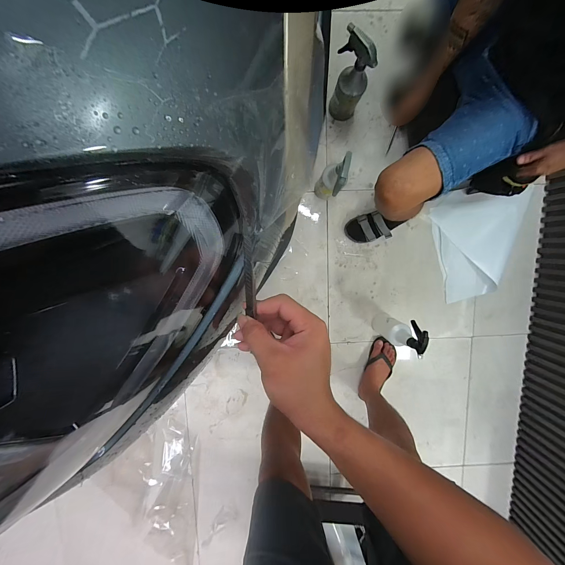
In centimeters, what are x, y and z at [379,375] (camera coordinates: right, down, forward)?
(38.0, 36.1, 100.4)

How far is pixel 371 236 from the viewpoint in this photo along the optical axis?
95.3 centimetres

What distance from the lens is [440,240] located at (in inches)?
39.52

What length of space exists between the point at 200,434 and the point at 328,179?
43.66 inches

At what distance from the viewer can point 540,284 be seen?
1014 mm

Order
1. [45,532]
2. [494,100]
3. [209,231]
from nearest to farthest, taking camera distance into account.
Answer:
1. [209,231]
2. [494,100]
3. [45,532]

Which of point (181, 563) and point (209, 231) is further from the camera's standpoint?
point (181, 563)

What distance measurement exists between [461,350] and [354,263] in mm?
597

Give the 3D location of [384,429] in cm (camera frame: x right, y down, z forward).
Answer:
(30.1, 43.2, 75.8)

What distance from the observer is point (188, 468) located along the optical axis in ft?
3.583

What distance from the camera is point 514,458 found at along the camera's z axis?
3.715 feet

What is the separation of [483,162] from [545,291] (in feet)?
2.626

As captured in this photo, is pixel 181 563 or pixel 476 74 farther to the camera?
pixel 181 563

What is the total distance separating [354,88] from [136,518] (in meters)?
1.854

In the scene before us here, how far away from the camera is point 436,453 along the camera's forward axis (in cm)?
110.8

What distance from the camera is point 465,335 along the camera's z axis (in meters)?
1.068

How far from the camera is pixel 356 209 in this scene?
38.46 inches

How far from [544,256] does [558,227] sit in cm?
11.3

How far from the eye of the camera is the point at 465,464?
1.124m

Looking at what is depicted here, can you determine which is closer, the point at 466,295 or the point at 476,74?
the point at 476,74

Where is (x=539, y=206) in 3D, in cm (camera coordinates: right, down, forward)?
(99.2, -29.3, 99.5)

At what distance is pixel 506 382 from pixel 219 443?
4.120ft

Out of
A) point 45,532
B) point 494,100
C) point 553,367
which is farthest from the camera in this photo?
point 45,532
